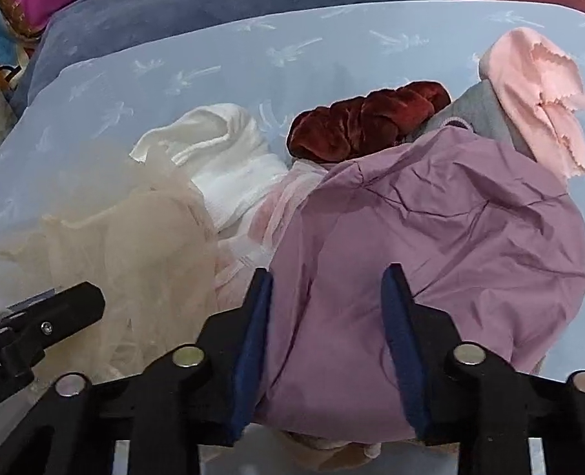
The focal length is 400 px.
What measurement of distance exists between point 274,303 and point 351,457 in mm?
51

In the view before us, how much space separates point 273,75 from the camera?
29.2cm

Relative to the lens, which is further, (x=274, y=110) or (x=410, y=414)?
(x=274, y=110)

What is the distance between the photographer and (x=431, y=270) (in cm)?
11.1

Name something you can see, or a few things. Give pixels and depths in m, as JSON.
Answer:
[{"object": "lilac cloth", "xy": [425, 235], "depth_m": 0.117}, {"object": "grey cloth", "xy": [476, 112], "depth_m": 0.146}, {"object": "pale pink cloth", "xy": [541, 99], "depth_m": 0.132}, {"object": "dark red velvet scrunchie", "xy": [365, 125], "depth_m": 0.180}, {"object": "white knit cloth", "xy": [224, 151], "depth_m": 0.202}]

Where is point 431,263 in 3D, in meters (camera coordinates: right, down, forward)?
(0.040, 0.008, 0.112)

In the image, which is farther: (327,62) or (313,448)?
(327,62)

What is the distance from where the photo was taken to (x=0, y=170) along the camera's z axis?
337mm

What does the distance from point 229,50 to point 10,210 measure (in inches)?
9.81

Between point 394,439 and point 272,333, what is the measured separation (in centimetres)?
4.3

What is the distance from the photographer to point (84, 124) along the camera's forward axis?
0.331m

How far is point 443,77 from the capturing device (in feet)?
0.824

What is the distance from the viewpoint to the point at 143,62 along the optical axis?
1.240 ft

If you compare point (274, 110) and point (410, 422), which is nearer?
point (410, 422)

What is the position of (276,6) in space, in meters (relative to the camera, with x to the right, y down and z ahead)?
(-0.029, -0.328, 0.505)

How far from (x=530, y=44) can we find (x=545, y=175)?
6.2 centimetres

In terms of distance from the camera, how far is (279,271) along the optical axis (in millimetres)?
112

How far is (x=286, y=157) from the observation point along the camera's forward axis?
237 mm
